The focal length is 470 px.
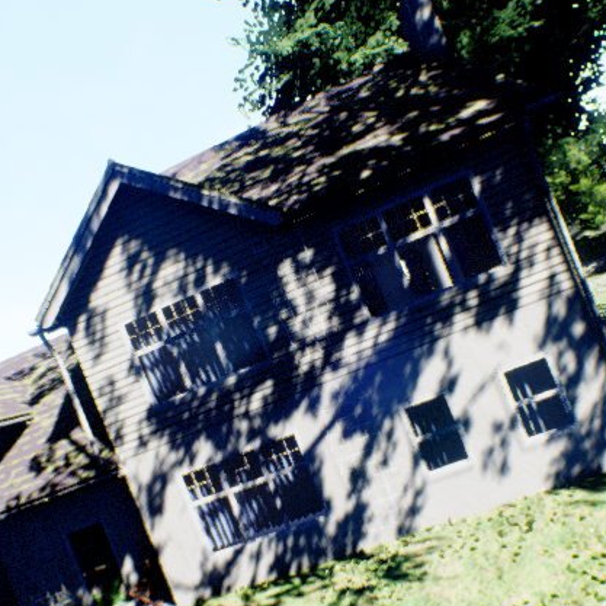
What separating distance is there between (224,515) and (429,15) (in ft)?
44.9

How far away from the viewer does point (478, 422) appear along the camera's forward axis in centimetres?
906

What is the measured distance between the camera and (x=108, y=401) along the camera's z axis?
10004mm

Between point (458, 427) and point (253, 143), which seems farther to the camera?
point (253, 143)

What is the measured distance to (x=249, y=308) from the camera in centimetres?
974

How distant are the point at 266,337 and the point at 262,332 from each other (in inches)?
6.0

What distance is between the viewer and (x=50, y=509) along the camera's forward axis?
11328 mm

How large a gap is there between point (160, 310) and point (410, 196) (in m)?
5.64

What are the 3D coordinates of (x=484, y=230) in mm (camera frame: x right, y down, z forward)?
(3648, -1412, 9734)

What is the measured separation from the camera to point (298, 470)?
9719 mm

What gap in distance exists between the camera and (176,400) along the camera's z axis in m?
9.80

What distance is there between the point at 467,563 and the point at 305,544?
11.2ft

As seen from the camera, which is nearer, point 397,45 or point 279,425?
point 279,425

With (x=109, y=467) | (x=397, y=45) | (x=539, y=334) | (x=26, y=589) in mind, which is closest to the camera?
(x=539, y=334)

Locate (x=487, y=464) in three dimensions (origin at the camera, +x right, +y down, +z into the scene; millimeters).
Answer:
(3646, 3217, 8984)

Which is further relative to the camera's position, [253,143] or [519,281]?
[253,143]

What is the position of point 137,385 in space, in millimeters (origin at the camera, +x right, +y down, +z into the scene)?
(-3640, 1835, 9941)

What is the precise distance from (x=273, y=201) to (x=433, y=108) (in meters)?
4.02

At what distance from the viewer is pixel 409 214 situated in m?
18.7

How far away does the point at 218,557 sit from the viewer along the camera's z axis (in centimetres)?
948

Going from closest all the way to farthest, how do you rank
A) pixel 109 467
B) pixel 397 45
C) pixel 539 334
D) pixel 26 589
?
1. pixel 539 334
2. pixel 109 467
3. pixel 26 589
4. pixel 397 45

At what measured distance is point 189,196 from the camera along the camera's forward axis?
950 centimetres

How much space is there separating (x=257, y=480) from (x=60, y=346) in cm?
933
